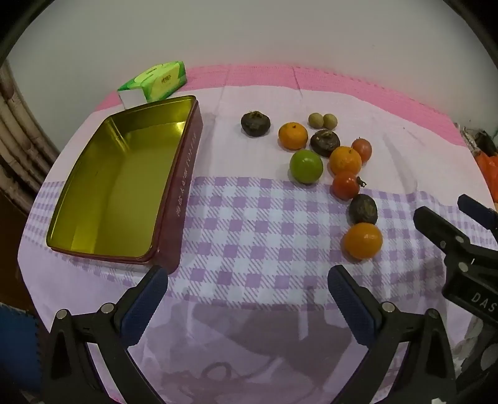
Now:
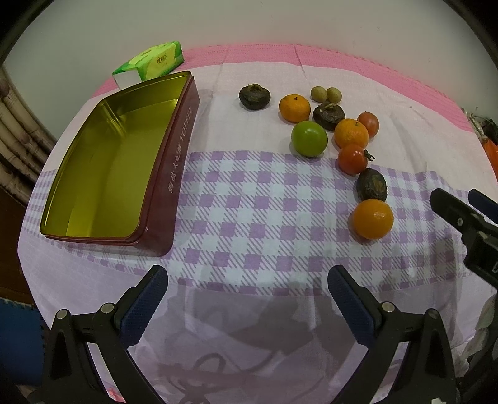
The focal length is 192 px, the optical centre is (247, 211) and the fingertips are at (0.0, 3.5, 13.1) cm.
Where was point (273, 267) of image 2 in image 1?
[272, 285]
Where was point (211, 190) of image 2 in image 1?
[214, 214]
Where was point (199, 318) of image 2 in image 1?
[203, 331]
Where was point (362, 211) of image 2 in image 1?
[354, 234]
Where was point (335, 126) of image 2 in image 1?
[330, 154]
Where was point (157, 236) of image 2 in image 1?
[166, 255]
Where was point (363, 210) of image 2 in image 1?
[354, 233]
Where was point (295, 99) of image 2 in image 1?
[294, 128]
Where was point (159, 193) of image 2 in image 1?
[168, 216]
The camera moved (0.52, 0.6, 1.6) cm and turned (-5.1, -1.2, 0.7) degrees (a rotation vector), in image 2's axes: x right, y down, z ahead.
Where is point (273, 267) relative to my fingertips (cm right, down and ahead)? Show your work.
Same point in image 1: (272, 285)
Lens distortion: small
With the camera's turn undone = (272, 285) rotated by (5.1, 1.2, -0.7) degrees = (276, 266)
Parallax in x = 276 - 273 = 3 px, too small to triangulate
Depth ~ 14.9 cm
Right of the camera ~ 2.0 cm
Down from the camera ~ 4.5 cm
From the fingertips = (right, down, depth) - fingertips = (2.0, 4.5, 14.9) - (0.0, 3.5, 13.1) = (2.0, 1.0, 1.8) cm
Between the fingers? maybe
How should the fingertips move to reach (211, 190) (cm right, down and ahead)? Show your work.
Same point in image 1: (214, 214)
Lens distortion: small
With the camera's turn undone = (214, 214) rotated by (5.1, 1.2, -0.7) degrees = (218, 197)
Parallax in x = 218 - 211 = 7 px, too small to triangulate
Depth ~ 18.0 cm
Right of the camera = (x - centre x) * depth / focal length = (211 - 247) * 18.0 / 192 = -3.4 cm
Down from the camera = (y - centre y) * depth / focal length = (190 - 211) * 18.0 / 192 = -2.0 cm
From the fingertips = (right, down, depth) - fingertips = (-3.4, -2.0, 18.0) - (0.0, 3.5, 13.1) = (-3.4, -5.5, 4.9) cm
Between the fingers? no
